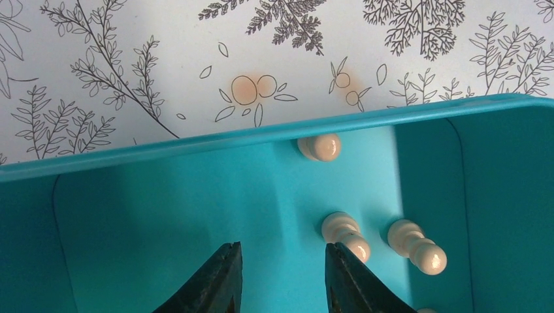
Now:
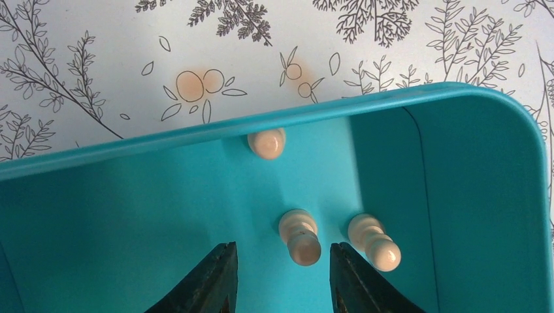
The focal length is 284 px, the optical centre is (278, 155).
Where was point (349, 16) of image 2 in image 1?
[397, 30]
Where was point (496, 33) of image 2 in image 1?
[537, 50]
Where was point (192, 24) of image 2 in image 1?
[250, 32]
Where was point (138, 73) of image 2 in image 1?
[196, 76]
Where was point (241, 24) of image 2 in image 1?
[295, 34]
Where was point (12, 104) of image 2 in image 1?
[78, 100]
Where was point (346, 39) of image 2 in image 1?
[393, 51]
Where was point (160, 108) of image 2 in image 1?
[214, 110]
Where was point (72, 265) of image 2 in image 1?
[122, 256]
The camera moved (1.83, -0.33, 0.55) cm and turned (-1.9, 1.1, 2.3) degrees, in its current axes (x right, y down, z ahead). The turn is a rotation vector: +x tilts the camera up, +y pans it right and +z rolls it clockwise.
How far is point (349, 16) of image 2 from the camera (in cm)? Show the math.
In image 1: (397, 30)
Lens distortion: small
Without the rotation = (397, 30) rotated by (1.9, -1.1, -2.3) degrees = (387, 15)
Parallax in x = 387 - 349 = 38 px
Pixels from centre = 387 - 278 = 109 px
Depth = (focal length * move right - pixels from centre * move ahead) / parallax = (284 * 1.83 - 109 * 0.55) / 38 = (519.72 - 59.95) / 38 = 459.77 / 38 = 12.1 cm
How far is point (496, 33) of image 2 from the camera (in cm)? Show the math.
In image 1: (537, 50)
Lens distortion: small
Without the rotation = (537, 50) rotated by (1.9, -1.1, -2.3) degrees = (526, 31)
Parallax in x = 526 - 496 = 30 px
Pixels from centre = 526 - 278 = 248 px
Depth = (focal length * move right - pixels from centre * move ahead) / parallax = (284 * 1.83 - 248 * 0.55) / 30 = (519.72 - 136.4) / 30 = 383.32 / 30 = 12.8 cm
